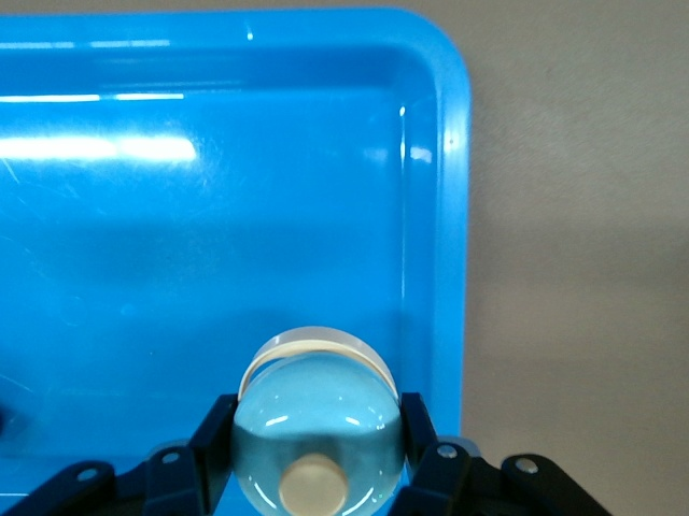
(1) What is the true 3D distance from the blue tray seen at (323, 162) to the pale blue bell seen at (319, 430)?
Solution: Approximately 125 millimeters
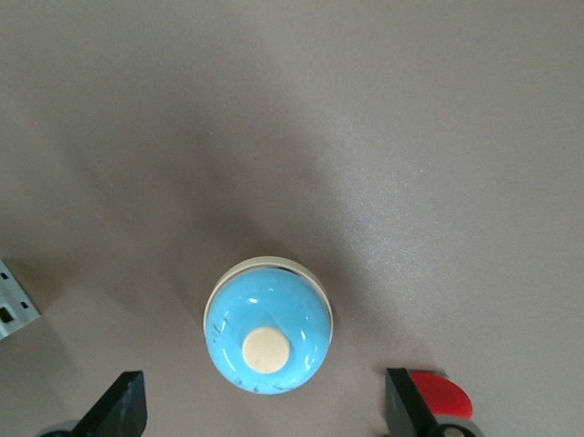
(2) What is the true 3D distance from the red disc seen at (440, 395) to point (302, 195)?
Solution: Approximately 117 millimeters
